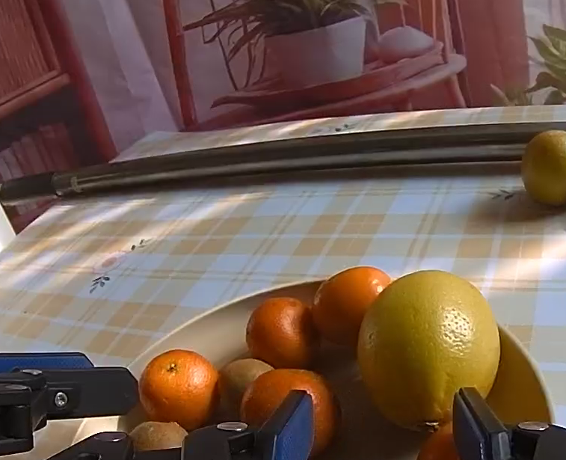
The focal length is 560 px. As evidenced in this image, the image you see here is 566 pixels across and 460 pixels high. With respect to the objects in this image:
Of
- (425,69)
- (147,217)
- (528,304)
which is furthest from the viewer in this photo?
(425,69)

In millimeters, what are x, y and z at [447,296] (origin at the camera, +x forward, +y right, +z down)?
(193, 58, 24)

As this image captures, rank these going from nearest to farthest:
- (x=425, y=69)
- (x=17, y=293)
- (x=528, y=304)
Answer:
1. (x=528, y=304)
2. (x=17, y=293)
3. (x=425, y=69)

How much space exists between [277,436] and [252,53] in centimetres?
70.7

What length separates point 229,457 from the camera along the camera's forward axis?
89 millimetres

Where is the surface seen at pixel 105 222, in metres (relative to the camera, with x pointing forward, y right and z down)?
(0.502, -0.166, -0.009)

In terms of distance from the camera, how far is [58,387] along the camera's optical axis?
179mm

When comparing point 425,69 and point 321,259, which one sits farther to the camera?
point 425,69

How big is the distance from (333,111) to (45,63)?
41.9 centimetres

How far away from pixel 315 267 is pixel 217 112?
500mm

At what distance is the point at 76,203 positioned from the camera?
0.58 meters

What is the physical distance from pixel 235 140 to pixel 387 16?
0.32m

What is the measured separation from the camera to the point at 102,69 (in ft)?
2.38

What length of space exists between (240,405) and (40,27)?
2.159 feet

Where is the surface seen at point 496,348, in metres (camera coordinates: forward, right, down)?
(0.187, 0.076, 0.042)

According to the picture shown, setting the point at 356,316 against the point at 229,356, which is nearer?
the point at 356,316

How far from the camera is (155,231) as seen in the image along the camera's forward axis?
45.4 centimetres

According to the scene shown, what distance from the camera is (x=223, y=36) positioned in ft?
2.41

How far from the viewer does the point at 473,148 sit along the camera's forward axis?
38.1 cm

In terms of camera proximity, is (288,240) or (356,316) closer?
(356,316)

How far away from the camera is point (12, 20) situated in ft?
2.18

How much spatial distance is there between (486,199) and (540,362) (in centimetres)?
15.4

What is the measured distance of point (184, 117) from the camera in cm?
78.3
